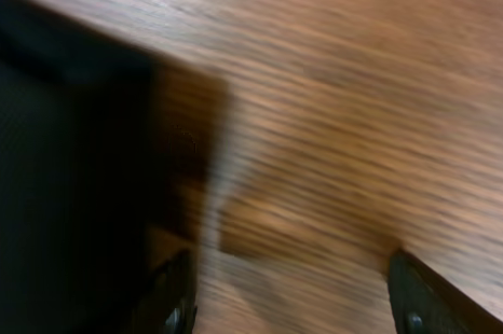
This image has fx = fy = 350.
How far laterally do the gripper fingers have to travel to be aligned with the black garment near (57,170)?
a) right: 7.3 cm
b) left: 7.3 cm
b)
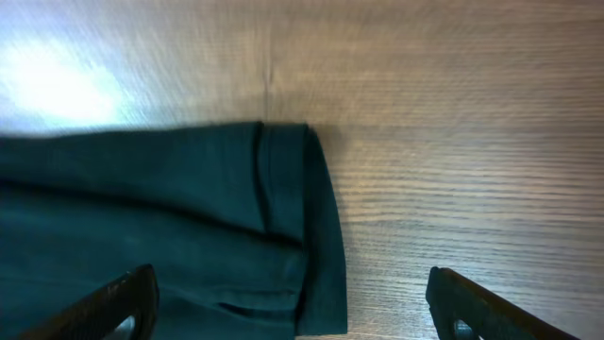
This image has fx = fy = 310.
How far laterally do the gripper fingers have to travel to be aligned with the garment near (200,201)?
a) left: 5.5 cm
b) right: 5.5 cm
a)
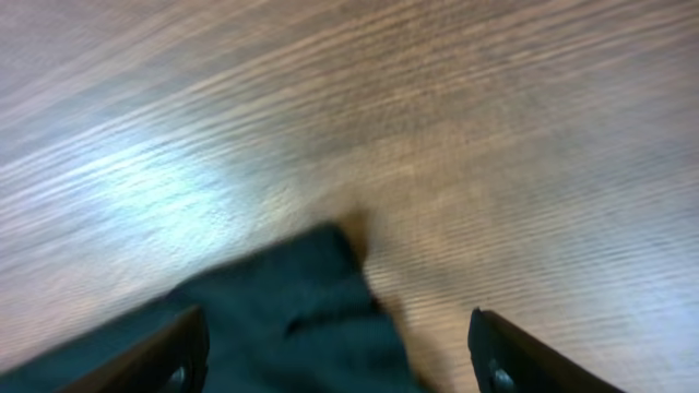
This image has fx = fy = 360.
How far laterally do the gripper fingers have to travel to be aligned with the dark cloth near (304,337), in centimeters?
Left: 1.8 cm.
